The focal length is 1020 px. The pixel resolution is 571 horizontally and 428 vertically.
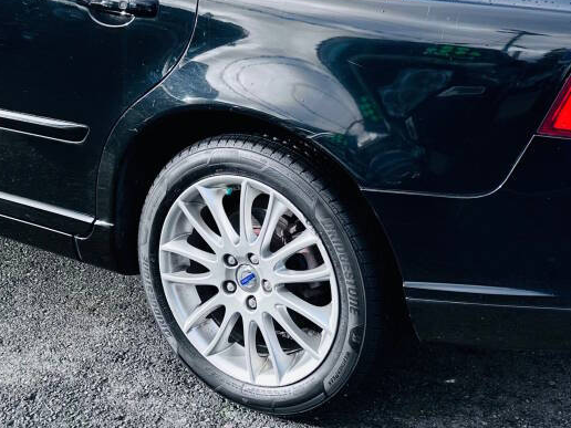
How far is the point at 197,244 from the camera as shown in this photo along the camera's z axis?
258cm

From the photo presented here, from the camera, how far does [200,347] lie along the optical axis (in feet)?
8.63

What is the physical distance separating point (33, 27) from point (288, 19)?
29.4 inches

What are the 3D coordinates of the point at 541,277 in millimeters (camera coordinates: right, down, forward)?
(529, 127, 2168)

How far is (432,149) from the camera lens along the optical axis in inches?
83.6

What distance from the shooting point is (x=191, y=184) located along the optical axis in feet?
8.10

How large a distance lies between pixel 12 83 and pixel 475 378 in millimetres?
1450

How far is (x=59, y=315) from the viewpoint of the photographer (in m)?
3.05

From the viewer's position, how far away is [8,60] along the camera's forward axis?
2.65 m

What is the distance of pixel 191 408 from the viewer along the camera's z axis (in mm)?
2615

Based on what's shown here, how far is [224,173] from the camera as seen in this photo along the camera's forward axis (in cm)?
239

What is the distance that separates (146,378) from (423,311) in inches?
32.8

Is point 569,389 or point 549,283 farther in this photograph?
point 569,389

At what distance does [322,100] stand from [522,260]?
53 centimetres

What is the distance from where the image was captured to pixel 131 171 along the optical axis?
8.53 feet

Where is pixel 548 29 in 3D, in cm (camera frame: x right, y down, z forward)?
(52, -36, 201)

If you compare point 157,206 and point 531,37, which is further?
point 157,206

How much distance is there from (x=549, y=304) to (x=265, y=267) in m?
0.66

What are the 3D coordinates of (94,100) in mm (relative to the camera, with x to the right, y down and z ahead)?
(-481, -287, 2533)

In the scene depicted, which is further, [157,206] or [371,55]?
[157,206]

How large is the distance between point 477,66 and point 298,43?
0.40 metres
